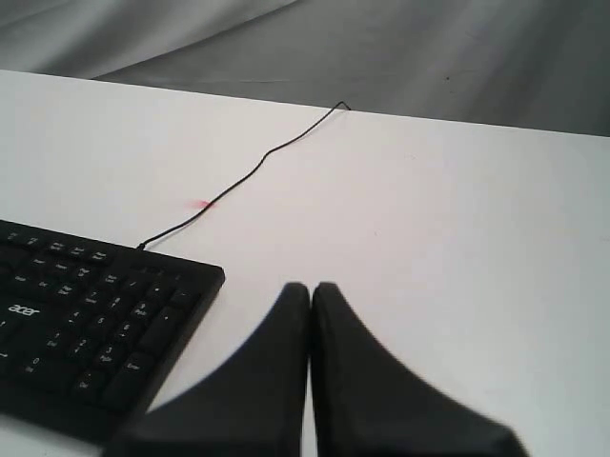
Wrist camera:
(1) How far back is the point at (135, 106) relative to the point at (173, 174), as seen by the camera? Measure in centimetres.
Solution: 15.8 centimeters
(2) Distance from camera to the point at (411, 50) minus distance to the point at (154, 112): what is it? Measure in centimetres.
Solution: 45.7 centimeters
(3) Which of the point at (496, 399) and the point at (479, 16) is at the greater distance from the camera?
Solution: The point at (479, 16)
(4) For this image, determine the depth of the point at (255, 29). Measure in centimetres.
Solution: 114.9 centimeters
(5) Not the pixel distance, the real one: how far is the point at (479, 16) from the point at (154, 112)? Measure in centimetres.
Solution: 77.7 centimeters
(6) Estimate the distance that separates the point at (496, 399) and the point at (135, 106). Measure in centimetres.
Solution: 58.9 centimeters
